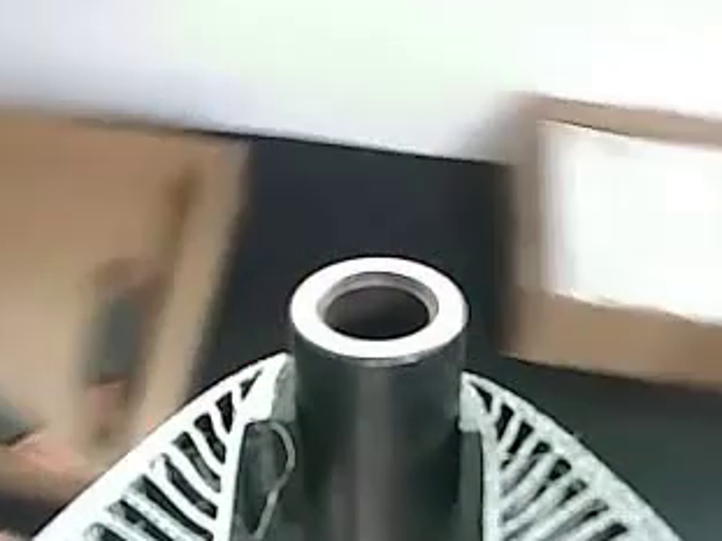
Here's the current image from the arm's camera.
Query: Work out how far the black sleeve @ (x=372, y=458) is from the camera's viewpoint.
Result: Approximately 12.1 centimetres.
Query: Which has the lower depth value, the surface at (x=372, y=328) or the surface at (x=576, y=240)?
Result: The surface at (x=372, y=328) is in front.
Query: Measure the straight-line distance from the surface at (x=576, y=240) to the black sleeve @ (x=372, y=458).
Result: It comes to 32.8 centimetres.
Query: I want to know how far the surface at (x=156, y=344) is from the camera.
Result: The depth is 39.7 centimetres.
